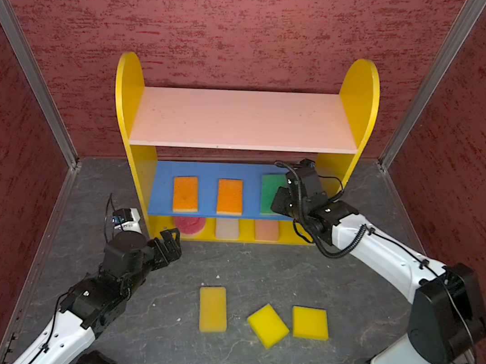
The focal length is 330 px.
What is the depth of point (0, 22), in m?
0.860
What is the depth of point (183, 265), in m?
0.962
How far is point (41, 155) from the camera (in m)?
1.062
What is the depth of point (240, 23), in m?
0.874
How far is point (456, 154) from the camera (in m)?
0.923
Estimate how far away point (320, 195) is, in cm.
67.9
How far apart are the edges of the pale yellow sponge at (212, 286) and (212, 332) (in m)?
0.117
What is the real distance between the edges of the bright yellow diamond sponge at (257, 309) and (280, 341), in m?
0.093
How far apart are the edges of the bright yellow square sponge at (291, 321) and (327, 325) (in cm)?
9.2
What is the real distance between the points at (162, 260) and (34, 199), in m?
0.586
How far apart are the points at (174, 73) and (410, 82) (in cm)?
74.3
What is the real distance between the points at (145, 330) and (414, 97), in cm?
107.6
